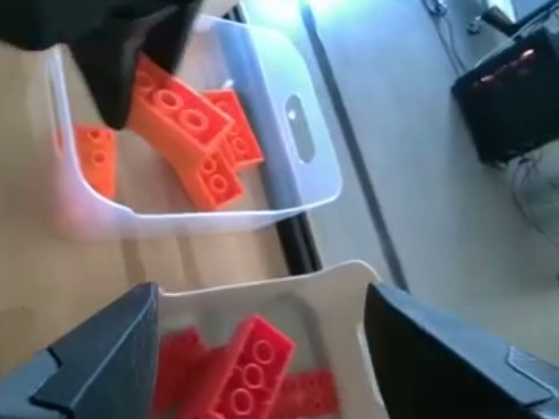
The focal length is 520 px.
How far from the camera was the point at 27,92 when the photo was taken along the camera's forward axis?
0.334 m

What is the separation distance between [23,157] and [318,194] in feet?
0.678

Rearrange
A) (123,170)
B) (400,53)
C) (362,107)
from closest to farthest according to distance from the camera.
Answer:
1. (123,170)
2. (362,107)
3. (400,53)

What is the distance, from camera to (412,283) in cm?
203.1

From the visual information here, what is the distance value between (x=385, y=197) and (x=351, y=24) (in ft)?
2.983

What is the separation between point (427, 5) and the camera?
3.129m

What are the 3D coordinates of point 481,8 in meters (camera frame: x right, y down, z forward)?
(1.309, -1.315, 3.538)

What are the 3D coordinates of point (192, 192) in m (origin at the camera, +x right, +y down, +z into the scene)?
(-0.065, -0.012, 0.380)

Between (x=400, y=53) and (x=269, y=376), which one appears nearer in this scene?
(x=269, y=376)

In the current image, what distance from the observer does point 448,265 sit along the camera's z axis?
7.335 feet

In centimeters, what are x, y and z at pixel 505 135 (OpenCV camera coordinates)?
(113.2, -37.3, 274.7)

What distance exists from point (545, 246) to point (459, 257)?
0.847 meters

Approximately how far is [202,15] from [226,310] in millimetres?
250

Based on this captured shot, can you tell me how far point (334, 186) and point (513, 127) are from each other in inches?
103.48

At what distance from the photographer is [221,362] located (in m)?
0.289

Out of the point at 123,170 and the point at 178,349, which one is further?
the point at 123,170

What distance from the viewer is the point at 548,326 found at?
258.2 centimetres

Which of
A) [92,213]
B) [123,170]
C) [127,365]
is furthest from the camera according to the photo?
[123,170]

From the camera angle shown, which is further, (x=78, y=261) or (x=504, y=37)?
(x=504, y=37)

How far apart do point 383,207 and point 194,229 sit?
180.7 centimetres

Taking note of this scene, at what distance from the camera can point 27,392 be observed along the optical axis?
0.191ft

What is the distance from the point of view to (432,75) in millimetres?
2821

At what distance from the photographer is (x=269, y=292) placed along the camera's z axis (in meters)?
0.368
